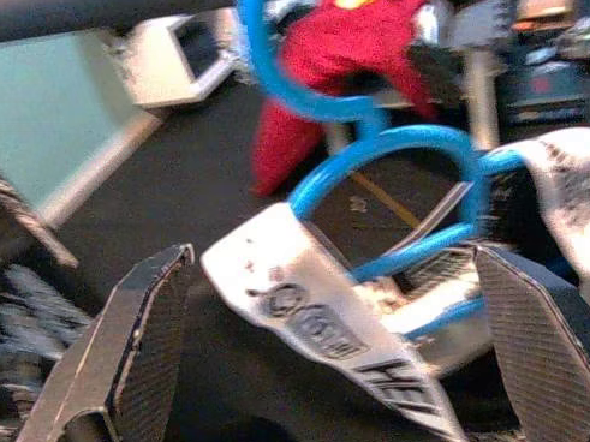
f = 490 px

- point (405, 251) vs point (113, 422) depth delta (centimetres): 11
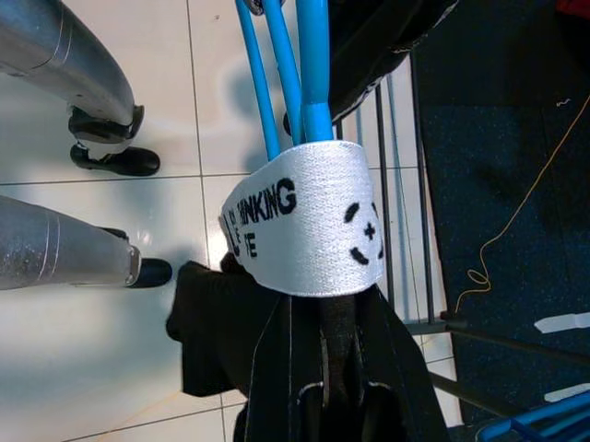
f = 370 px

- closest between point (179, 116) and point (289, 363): point (289, 363)
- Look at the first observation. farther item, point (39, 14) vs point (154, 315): point (39, 14)
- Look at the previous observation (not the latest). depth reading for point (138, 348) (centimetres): 8
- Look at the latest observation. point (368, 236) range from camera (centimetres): 7
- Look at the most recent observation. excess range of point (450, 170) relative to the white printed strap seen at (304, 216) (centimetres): 98
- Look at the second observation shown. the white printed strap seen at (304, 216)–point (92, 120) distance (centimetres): 50
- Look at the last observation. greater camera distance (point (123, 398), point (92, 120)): point (123, 398)
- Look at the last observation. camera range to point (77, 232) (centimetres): 39
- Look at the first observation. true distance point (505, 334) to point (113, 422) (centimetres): 7
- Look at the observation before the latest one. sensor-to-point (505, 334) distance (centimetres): 10
